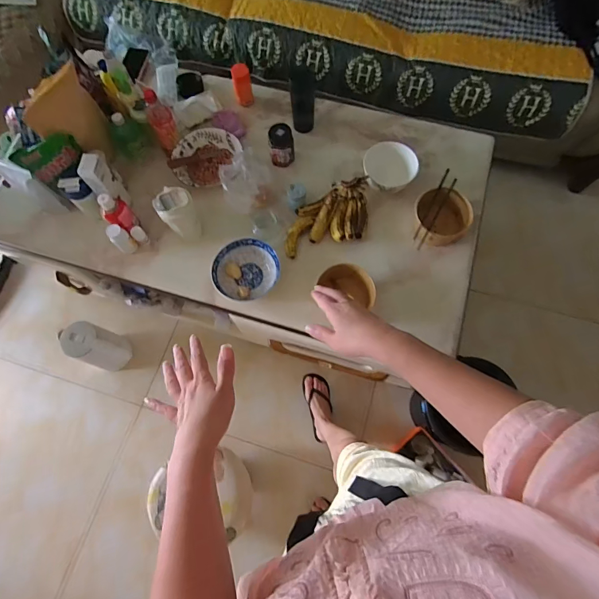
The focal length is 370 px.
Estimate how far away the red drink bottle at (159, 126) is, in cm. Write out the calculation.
Edges: (143, 87), (173, 149)
Physical size ≈ 18.2 cm
Apparent size = √((173 - 143)² + (149 - 87)²) = 69 px
Depth = focal length × physical size / apparent size = 370 × 18.2 / 69 = 97.6 cm
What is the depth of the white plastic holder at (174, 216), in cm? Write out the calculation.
Edges: (157, 194), (200, 235)
Physical size ≈ 15.2 cm
Apparent size = √((200 - 157)² + (235 - 194)²) = 59 px
Depth = focal length × physical size / apparent size = 370 × 15.2 / 59 = 95.3 cm
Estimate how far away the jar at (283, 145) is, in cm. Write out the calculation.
Edges: (279, 122), (283, 167)
Physical size ≈ 12.3 cm
Apparent size = √((283 - 279)² + (167 - 122)²) = 45 px
Depth = focal length × physical size / apparent size = 370 × 12.3 / 45 = 101.1 cm
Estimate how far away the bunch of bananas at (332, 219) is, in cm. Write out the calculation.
Edges: (285, 239), (368, 214)
Physical size ≈ 22.4 cm
Apparent size = √((368 - 285)² + (239 - 214)²) = 87 px
Depth = focal length × physical size / apparent size = 370 × 22.4 / 87 = 95.3 cm
